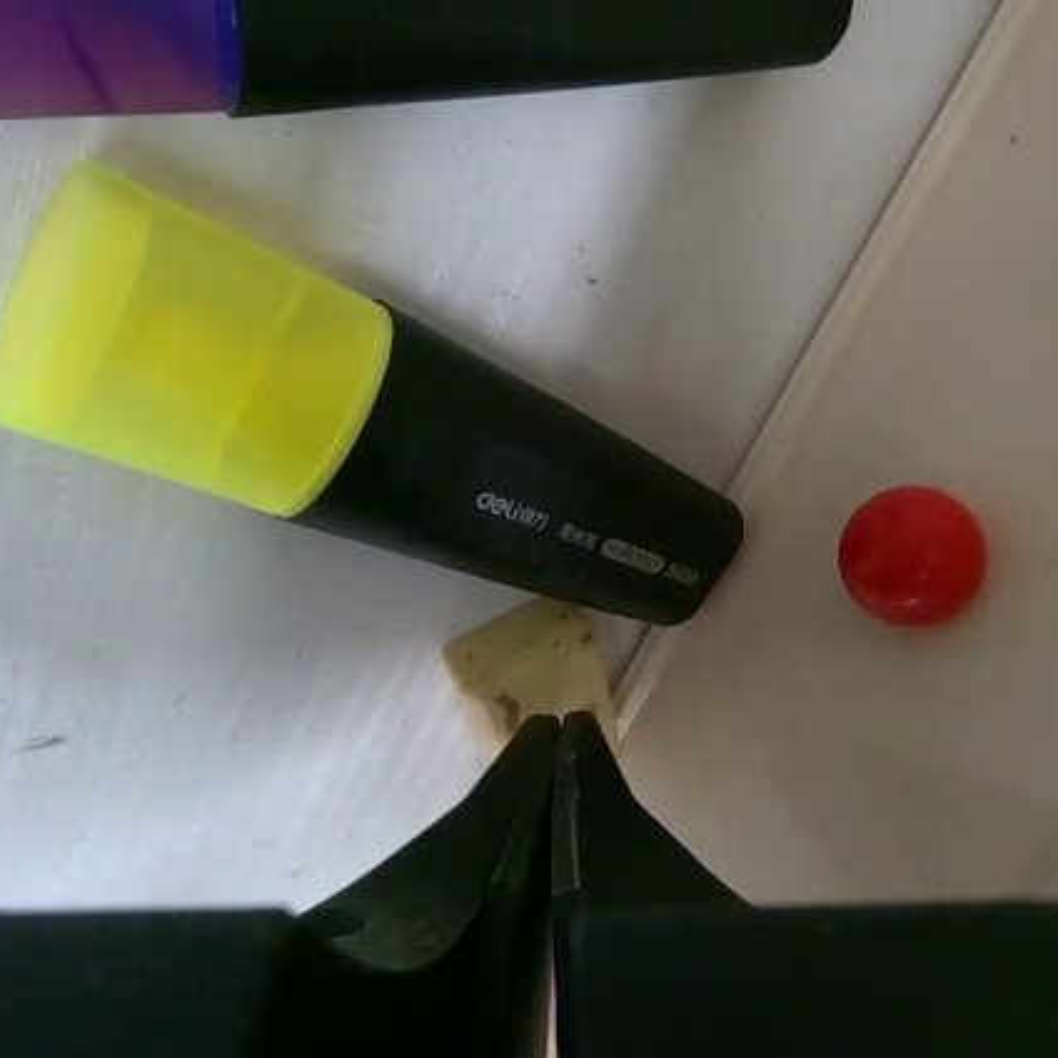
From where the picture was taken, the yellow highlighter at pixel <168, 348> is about 9 centimetres away.
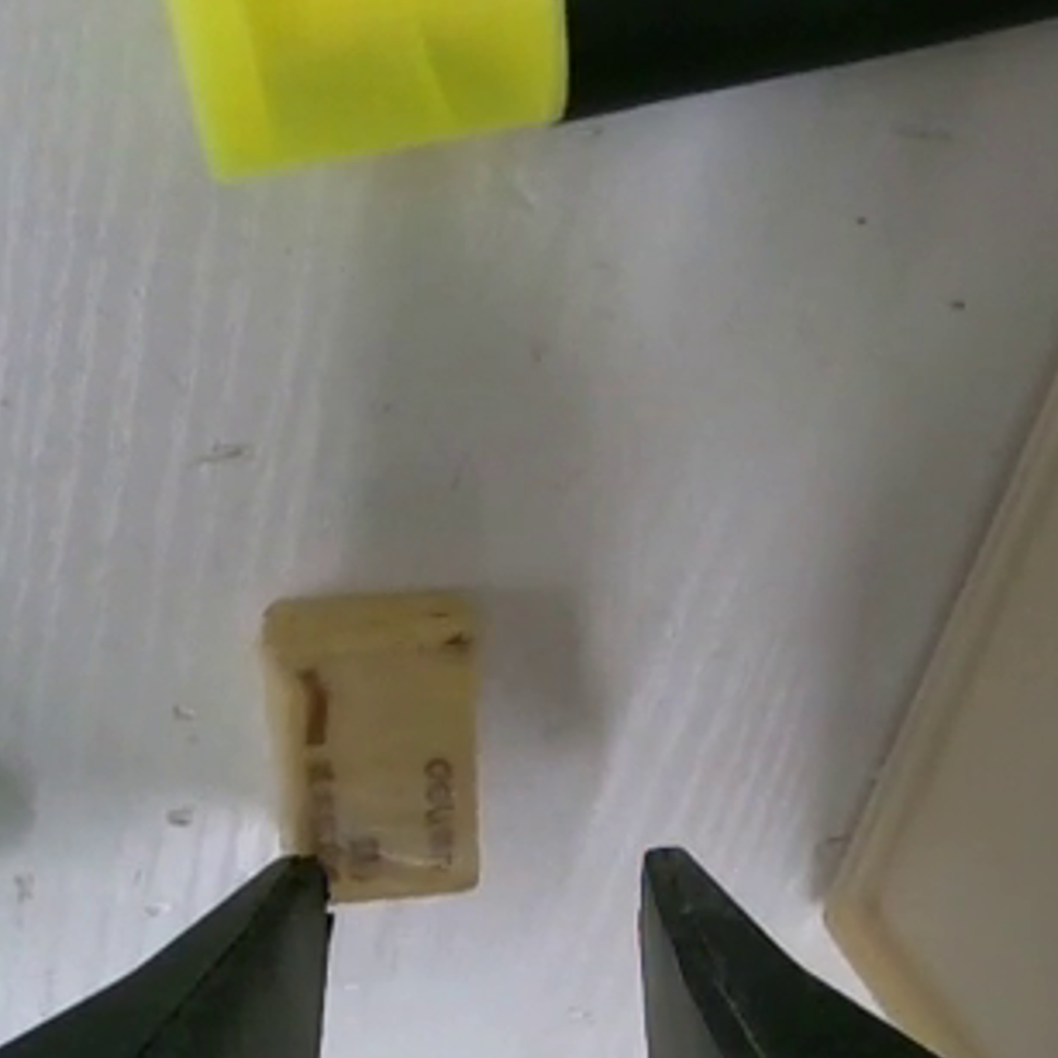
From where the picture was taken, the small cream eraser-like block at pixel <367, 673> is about 15 centimetres away.
